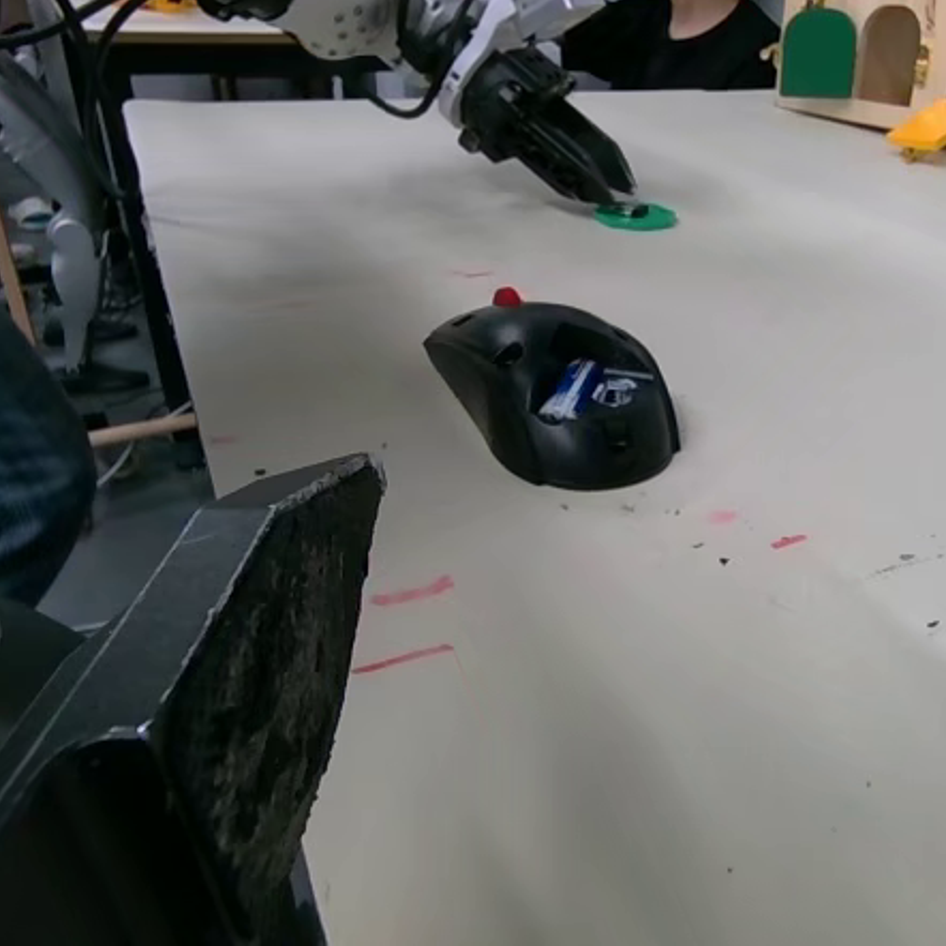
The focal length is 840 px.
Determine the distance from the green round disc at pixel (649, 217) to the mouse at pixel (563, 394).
approximately 0.255 meters
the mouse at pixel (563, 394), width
approximately 0.059 meters
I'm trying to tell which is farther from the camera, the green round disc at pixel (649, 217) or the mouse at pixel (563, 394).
the green round disc
